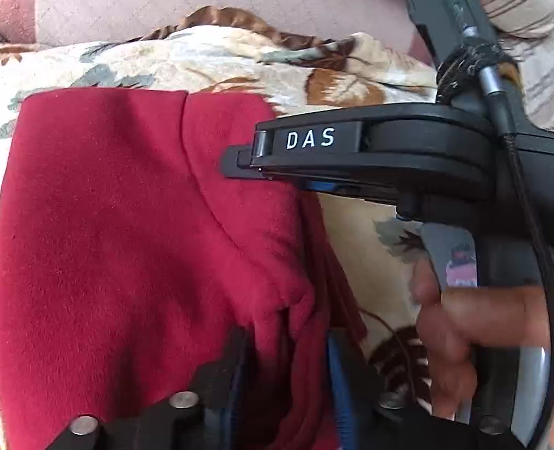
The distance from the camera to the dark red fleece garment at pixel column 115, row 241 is 13.1 cm.
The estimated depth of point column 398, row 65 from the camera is 49.1 cm.
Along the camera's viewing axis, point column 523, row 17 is 35.1 cm out.
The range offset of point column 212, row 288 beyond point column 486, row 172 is 6.1 cm.
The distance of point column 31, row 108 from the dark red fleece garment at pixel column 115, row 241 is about 11.2 cm.
